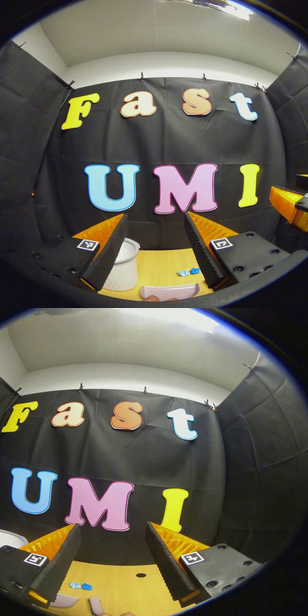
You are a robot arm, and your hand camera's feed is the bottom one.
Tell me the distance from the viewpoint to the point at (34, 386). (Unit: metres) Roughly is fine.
1.06 m
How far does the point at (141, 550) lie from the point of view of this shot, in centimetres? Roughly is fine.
60 cm
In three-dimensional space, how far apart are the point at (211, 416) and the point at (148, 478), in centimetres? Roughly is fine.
100 cm
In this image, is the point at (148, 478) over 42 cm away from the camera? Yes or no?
yes
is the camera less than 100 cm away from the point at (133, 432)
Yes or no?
yes
